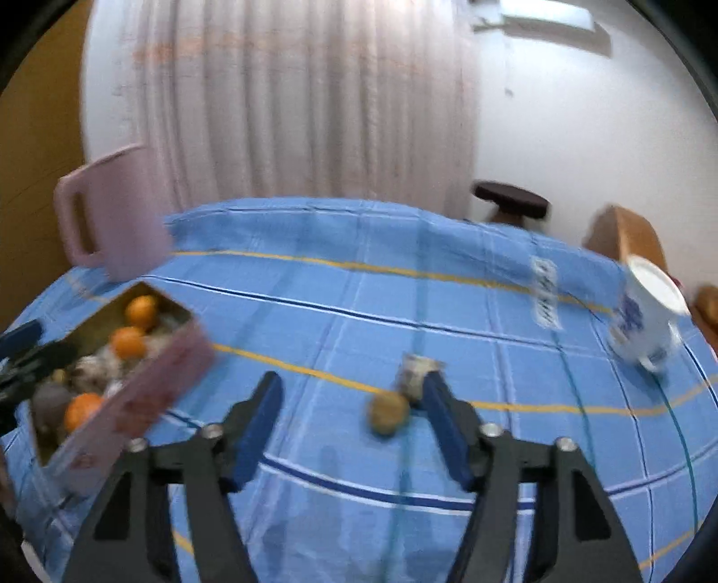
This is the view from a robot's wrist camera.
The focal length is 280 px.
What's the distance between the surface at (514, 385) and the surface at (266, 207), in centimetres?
38.7 cm
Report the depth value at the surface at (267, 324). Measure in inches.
10.1 in
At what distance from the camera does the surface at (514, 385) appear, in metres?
0.189 m
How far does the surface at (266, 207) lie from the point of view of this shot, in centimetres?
38.1 cm
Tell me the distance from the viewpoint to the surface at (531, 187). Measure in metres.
1.815 m
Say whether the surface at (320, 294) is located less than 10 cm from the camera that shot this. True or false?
false
